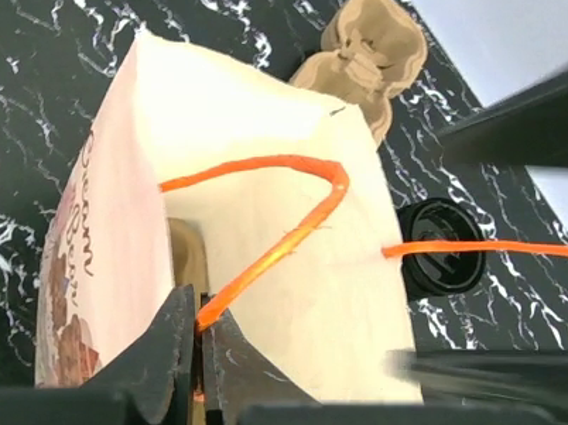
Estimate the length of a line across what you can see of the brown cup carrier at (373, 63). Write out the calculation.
Actual size ≈ 10.3 cm
Endpoints: (326, 30), (407, 87)
Apparent size = √((407 - 326)² + (87 - 30)²) = 99 px
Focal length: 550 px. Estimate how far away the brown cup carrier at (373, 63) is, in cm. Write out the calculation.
Depth = focal length × actual size / apparent size = 550 × 10.3 / 99 = 57.2 cm
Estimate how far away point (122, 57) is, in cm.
54.1
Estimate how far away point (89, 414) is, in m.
0.033
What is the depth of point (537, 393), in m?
0.117
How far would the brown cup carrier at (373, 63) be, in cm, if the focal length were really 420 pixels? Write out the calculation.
Depth = focal length × actual size / apparent size = 420 × 10.3 / 99 = 43.7 cm
